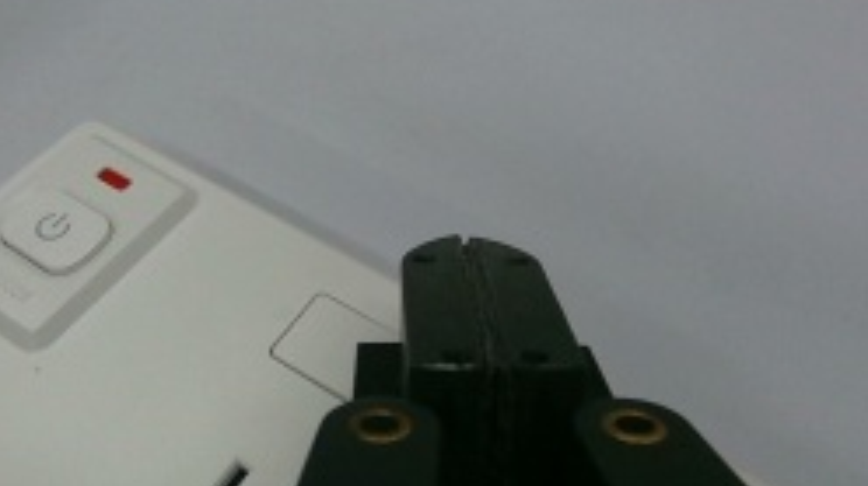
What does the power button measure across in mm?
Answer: 13 millimetres
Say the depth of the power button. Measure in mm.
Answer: 127 millimetres
